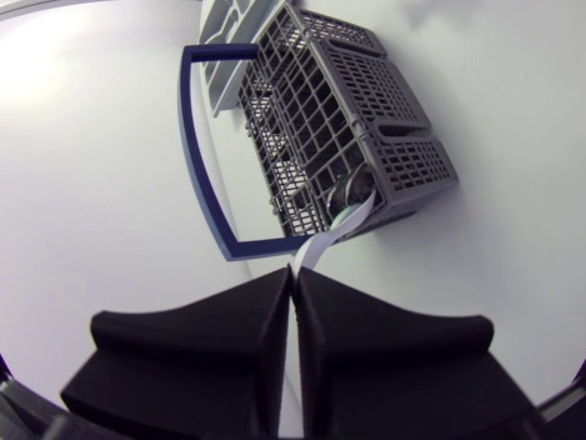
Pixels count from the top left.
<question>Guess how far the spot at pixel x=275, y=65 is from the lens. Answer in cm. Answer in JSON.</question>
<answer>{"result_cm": 25.2}</answer>
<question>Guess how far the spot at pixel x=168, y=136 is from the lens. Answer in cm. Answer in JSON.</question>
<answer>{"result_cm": 77.9}</answer>
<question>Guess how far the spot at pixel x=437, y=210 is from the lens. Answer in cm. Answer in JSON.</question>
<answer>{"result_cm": 26.6}</answer>
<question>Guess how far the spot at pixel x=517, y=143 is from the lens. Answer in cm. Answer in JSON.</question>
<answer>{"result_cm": 17.8}</answer>
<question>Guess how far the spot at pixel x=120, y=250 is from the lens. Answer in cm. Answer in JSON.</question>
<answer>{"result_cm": 62.2}</answer>
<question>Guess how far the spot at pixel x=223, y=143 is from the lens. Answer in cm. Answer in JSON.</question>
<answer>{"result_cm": 75.9}</answer>
